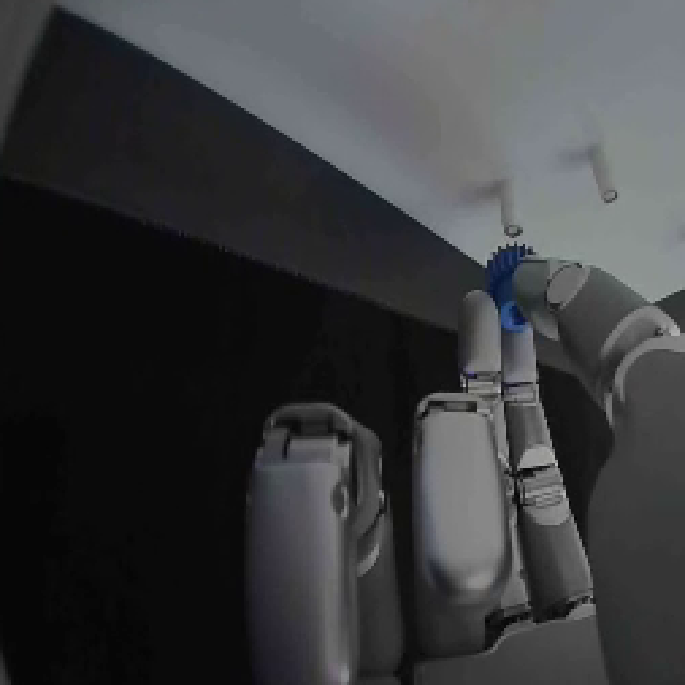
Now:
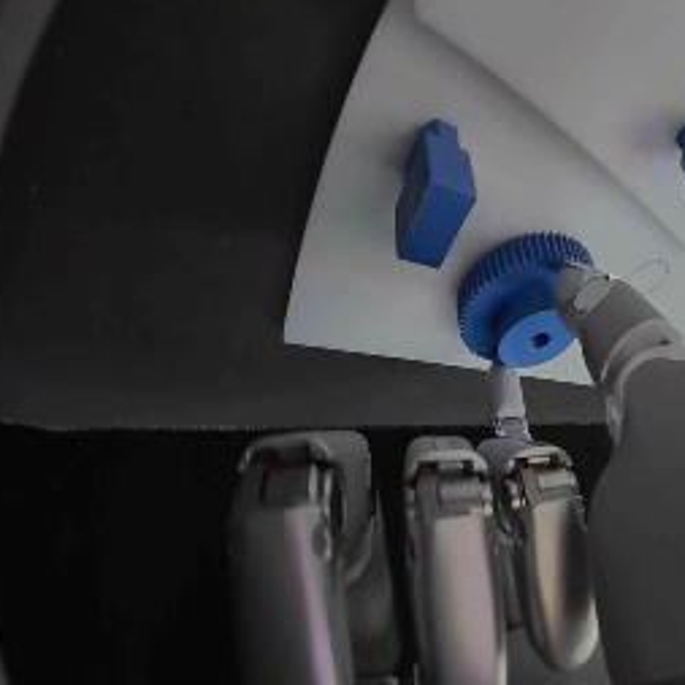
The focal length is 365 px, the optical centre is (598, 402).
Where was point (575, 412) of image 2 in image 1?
[359, 260]
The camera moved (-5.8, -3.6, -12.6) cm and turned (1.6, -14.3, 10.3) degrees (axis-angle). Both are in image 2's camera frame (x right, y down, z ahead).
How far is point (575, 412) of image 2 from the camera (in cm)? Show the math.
In image 1: (359, 260)
Lens distortion: too large to triangulate
Depth ≈ 28.8 cm
